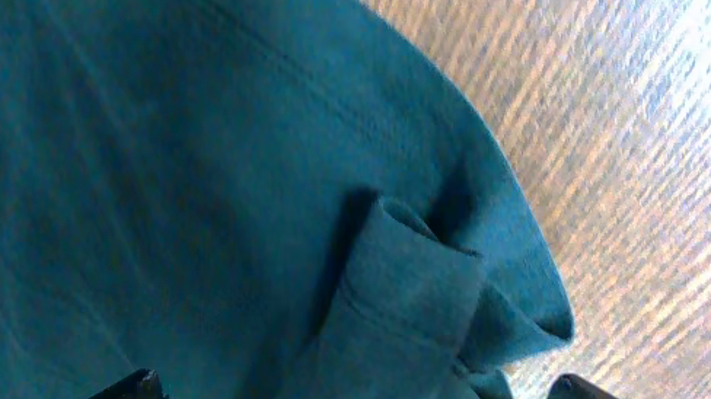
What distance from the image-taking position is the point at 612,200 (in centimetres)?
11.2

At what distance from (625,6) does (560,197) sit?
0.141 feet

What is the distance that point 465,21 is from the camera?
0.11 metres

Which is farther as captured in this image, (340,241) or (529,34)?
(340,241)

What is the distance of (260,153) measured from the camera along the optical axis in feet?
0.44

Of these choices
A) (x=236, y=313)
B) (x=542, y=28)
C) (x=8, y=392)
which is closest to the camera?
(x=542, y=28)

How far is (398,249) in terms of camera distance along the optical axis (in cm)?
10.4

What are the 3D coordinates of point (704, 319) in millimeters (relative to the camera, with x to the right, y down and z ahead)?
(87, 30, 115)

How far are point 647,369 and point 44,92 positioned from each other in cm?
19.3

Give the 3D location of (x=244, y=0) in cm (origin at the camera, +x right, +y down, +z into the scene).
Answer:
(-2.8, -4.9, 12.0)

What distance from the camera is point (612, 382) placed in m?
0.13

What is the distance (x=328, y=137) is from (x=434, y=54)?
3.4cm

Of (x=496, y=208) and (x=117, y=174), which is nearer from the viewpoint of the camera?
(x=496, y=208)

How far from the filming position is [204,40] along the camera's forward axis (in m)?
0.13

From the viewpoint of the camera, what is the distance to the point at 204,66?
5.07 inches

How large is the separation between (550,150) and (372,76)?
0.05m

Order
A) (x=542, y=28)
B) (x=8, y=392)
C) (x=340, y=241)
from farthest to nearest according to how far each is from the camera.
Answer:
(x=8, y=392)
(x=340, y=241)
(x=542, y=28)

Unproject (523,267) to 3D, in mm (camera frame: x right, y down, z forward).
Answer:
(40, 16, 113)

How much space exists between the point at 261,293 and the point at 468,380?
6.8 cm

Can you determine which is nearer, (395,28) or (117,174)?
(395,28)

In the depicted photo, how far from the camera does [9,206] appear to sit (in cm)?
17.1

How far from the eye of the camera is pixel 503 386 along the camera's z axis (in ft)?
0.43

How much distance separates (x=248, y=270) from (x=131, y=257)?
4.5 centimetres
